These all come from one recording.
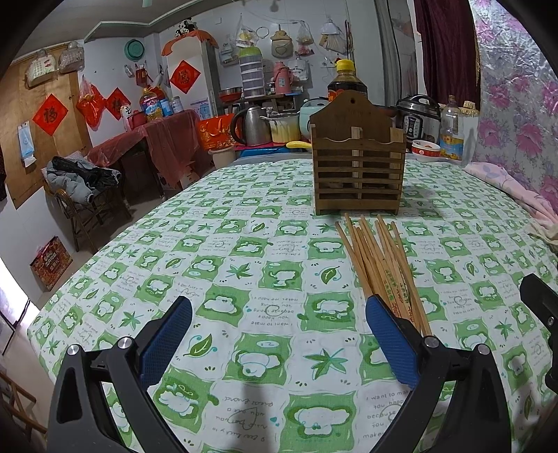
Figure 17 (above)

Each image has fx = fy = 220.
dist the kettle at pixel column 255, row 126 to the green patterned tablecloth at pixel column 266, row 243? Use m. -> about 0.933 metres
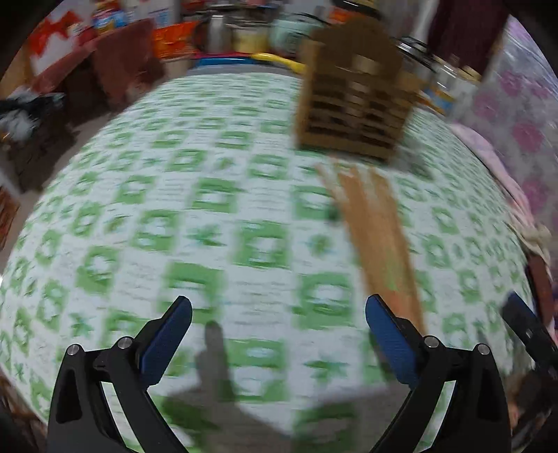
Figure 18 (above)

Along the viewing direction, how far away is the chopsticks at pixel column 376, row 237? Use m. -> about 0.184 metres
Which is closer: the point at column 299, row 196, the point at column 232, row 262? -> the point at column 232, row 262
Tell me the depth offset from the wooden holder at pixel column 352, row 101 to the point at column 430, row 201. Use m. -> about 0.040 metres
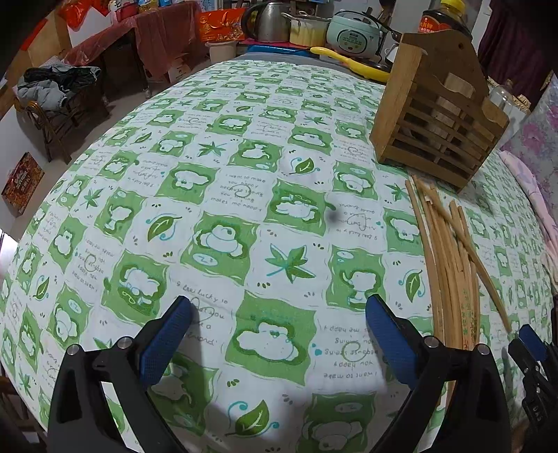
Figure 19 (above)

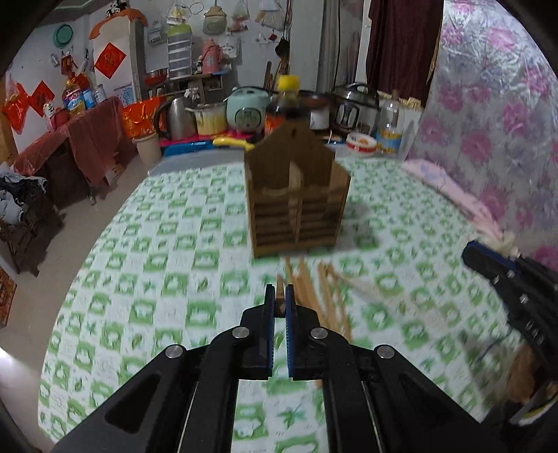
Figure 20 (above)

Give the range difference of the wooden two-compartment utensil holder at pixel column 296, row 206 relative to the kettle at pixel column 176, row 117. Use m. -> about -0.507 metres
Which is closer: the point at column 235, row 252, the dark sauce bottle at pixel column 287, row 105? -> the dark sauce bottle at pixel column 287, row 105
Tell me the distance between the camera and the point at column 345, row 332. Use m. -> about 0.243 metres
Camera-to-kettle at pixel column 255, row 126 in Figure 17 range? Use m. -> about 0.988 metres
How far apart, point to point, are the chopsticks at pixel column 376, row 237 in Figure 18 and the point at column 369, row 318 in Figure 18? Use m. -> about 0.100 metres
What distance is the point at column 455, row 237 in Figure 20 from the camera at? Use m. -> about 0.388 metres
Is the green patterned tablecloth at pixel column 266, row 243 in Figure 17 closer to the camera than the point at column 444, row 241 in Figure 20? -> yes
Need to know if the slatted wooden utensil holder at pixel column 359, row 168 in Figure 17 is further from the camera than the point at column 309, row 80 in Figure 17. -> no
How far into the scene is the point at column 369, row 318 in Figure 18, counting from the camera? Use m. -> about 0.104 metres
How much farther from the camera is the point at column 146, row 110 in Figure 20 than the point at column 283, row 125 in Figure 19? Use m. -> 1.133 metres
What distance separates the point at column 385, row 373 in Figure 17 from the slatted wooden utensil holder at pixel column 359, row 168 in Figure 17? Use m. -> about 0.262 metres
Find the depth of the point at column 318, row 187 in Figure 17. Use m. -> about 0.308 metres
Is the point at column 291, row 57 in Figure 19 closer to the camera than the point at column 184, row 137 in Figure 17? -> yes
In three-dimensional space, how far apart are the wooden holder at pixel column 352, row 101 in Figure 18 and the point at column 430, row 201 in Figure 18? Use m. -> about 0.163 metres
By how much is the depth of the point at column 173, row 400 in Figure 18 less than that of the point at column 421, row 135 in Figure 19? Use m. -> 0.080 metres
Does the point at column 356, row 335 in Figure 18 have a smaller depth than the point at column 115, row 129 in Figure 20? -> yes
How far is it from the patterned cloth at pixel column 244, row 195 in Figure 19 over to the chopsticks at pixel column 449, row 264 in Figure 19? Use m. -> about 0.186 metres
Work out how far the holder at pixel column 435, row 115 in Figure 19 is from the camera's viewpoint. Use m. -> about 0.144 metres
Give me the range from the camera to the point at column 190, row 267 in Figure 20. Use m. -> about 0.311 metres
